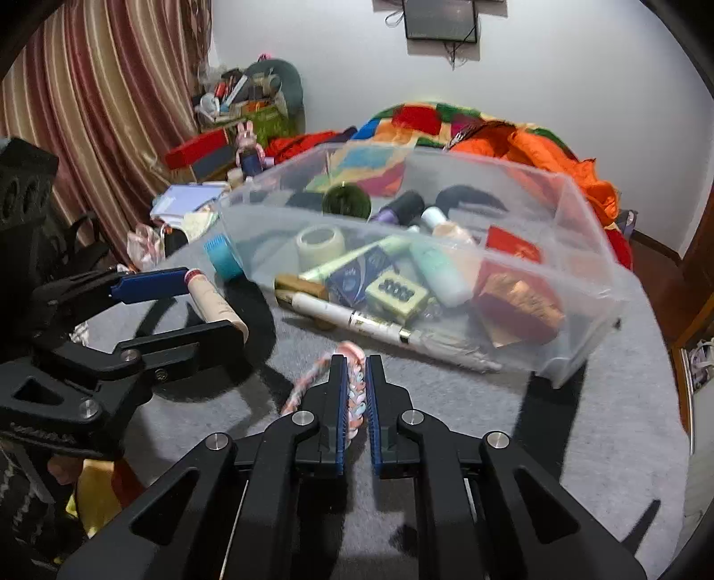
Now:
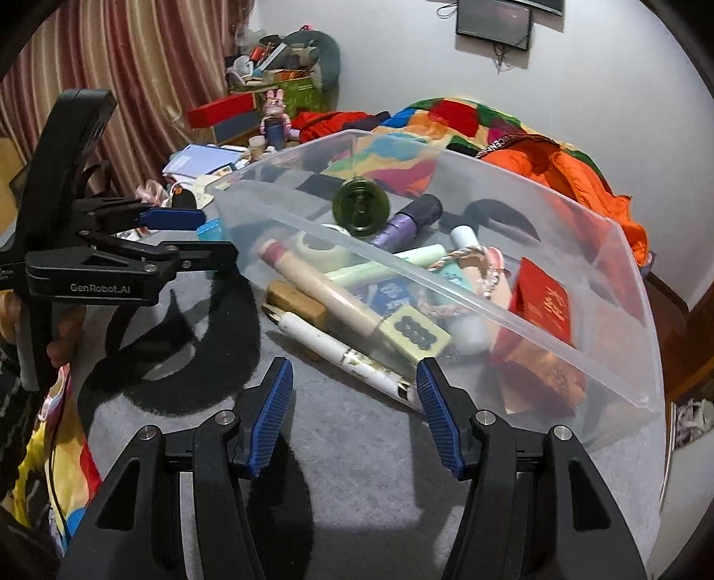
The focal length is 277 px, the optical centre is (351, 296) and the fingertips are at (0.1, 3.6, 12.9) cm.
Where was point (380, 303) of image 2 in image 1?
[371, 275]
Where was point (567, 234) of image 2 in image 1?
[536, 204]
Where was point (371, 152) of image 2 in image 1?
[345, 166]
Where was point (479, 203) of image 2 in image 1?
[448, 190]
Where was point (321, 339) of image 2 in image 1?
[329, 309]
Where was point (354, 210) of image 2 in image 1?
[340, 210]
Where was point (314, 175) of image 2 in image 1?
[297, 193]
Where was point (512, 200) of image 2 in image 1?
[478, 182]
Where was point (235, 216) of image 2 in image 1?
[237, 232]
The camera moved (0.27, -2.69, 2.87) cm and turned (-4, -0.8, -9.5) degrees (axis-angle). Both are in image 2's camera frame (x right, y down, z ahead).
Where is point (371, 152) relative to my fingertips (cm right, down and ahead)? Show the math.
Match in image 1: (345, 166)
Lens distortion: too large to triangulate
Estimated depth ≈ 23.2 cm
Right of the camera ≈ 1.9 cm
Down from the camera ≈ -13.4 cm
Offset = (right, down, depth) - fingertips = (1.9, -13.4, 23.2) - (0.1, 3.6, 12.9) = (1.8, -17.0, 10.3) cm
Would closing now pinch that exact spot? no
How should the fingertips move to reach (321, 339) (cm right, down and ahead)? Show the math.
Match in image 1: (329, 309)
Lens distortion: small
Corrected for the turn = (329, 309) rotated by (4, 0.8, 9.5) degrees = (333, 286)
Disparity in y = 286 - 339 = -53 px
Pixels from centre = 286 - 296 = -10 px
Depth = (focal length * move down - pixels from centre * move ahead) / disparity = (277 * (-2.69) - (-10) * 2.87) / (-53) = (-745.13 - (-28.7)) / (-53) = -716.43 / (-53) = 13.5 cm
Right of the camera = (x - centre x) * depth / focal length = (321 - 351) * 13.5 / 277 = -1.5 cm
Down from the camera = (y - centre y) * depth / focal length = (339 - 296) * 13.5 / 277 = 2.1 cm
Offset = (right, down, depth) - fingertips = (-1.5, 2.1, 13.5) - (0.1, 3.6, 12.9) = (-1.6, -1.5, 0.6) cm
Would closing now pinch that exact spot? maybe
